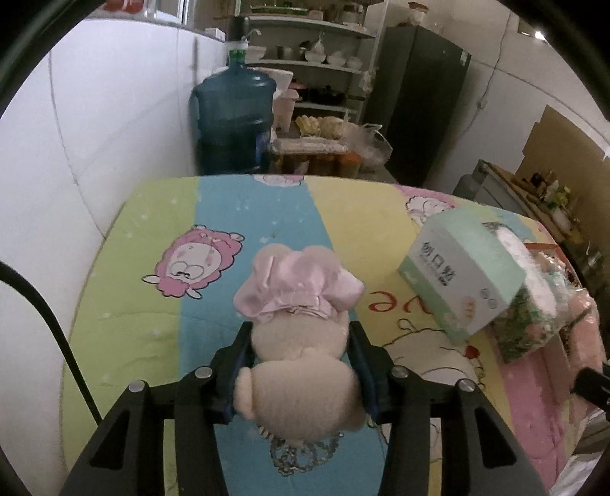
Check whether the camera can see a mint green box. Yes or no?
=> Yes
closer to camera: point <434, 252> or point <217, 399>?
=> Point <217, 399>
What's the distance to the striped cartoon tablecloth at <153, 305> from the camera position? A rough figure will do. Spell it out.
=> One hundred fifty-one millimetres
